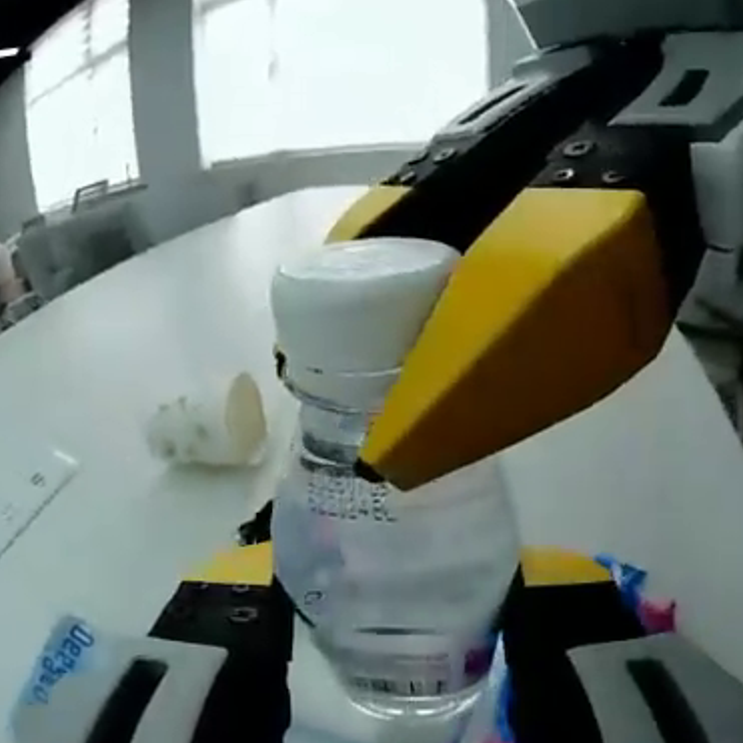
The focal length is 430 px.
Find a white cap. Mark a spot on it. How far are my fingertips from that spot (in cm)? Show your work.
Where the fingertips would meet: pixel (411, 508), depth ≈ 12.4 cm
White cap: pixel (355, 301), depth ≈ 5.6 cm
Forward = object depth − fingertip depth = 5.6 − 12.4 = -6.8 cm
Right of the fingertips ≈ -0.6 cm
Down from the fingertips ≈ -5.6 cm
Straight-line distance = √(forward² + right² + down²) = √((-6.8)² + (-0.6)² + (-5.6)²) = 8.8 cm
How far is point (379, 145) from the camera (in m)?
2.255
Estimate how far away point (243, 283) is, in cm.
67.6
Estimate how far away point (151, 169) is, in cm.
262.3
